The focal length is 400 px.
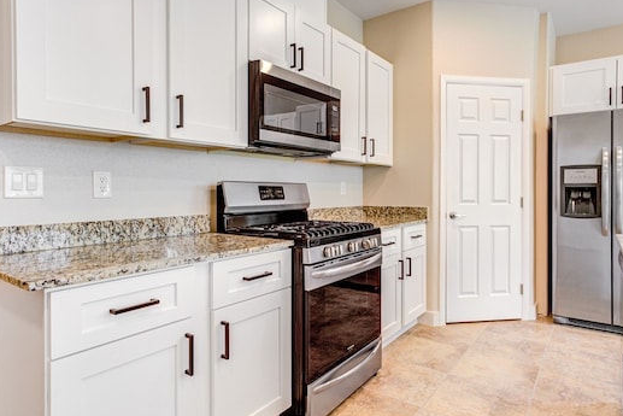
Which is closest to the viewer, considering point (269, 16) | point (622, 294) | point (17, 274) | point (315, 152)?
point (17, 274)

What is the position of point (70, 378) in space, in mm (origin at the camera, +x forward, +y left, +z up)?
(1084, 637, -450)

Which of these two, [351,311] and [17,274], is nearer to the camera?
[17,274]

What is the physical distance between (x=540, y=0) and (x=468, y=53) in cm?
70

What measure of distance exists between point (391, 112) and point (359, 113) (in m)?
0.55

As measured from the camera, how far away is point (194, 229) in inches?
81.1

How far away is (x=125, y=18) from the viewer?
148 centimetres

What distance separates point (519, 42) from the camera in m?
3.35

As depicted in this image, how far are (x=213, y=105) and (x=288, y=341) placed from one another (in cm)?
110

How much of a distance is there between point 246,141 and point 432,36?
212cm

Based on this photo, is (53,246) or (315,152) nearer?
(53,246)

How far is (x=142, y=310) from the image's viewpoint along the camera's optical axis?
4.11 ft

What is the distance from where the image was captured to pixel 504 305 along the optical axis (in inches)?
132

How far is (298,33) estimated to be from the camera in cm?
227

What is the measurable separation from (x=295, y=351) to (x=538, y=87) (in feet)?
10.1

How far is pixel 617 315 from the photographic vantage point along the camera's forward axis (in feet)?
9.82

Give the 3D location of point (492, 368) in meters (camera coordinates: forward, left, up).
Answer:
(2.44, -1.11, -0.98)

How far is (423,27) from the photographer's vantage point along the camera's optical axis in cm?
332

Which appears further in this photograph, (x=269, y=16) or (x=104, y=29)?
(x=269, y=16)

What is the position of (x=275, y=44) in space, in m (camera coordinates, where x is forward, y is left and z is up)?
(2.11, 0.19, 0.85)

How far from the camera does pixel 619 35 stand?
12.2 feet

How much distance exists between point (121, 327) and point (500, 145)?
3.12 meters

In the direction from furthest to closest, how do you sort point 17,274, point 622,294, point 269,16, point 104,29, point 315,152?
point 622,294, point 315,152, point 269,16, point 104,29, point 17,274
